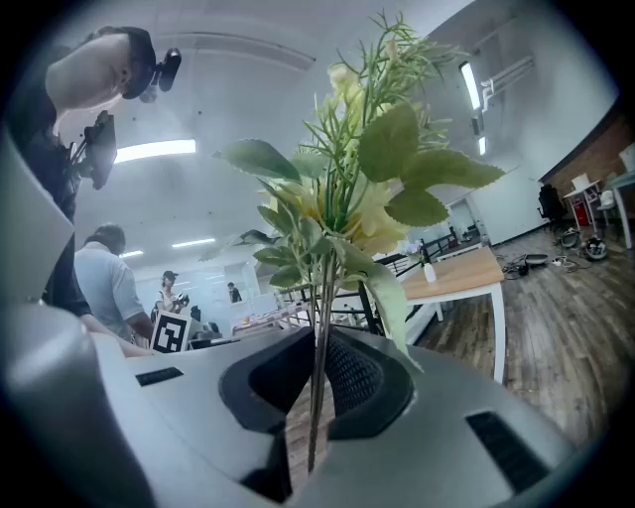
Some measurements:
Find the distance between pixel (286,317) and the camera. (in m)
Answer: Seen from the camera, pixel (286,317) lies at a depth of 1.65 m.
